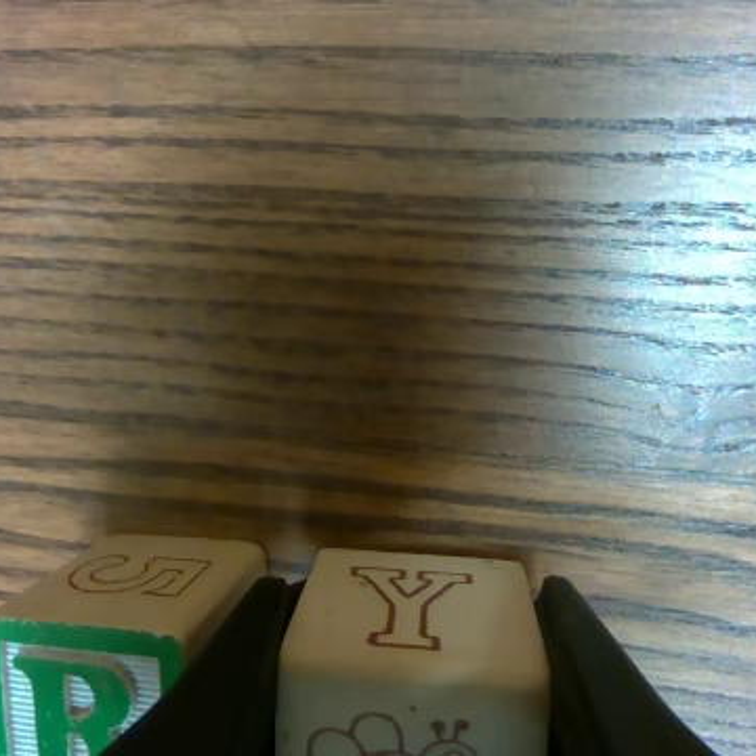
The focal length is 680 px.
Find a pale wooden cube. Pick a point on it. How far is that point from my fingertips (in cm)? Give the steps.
Where the fingertips would meet: pixel (387, 620), depth ≈ 9.5 cm
Pale wooden cube: pixel (414, 658), depth ≈ 7.6 cm
Ahead = object depth - fingertip depth = 7.6 - 9.5 = -1.9 cm
Right of the fingertips ≈ 0.3 cm
Down from the fingertips ≈ -0.3 cm
Distance = sqrt(ahead^2 + right^2 + down^2) = sqrt((-1.9)^2 + 0.3^2 + (-0.3)^2) = 1.9 cm
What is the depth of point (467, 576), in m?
0.094
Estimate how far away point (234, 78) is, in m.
0.103
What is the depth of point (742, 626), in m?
0.102
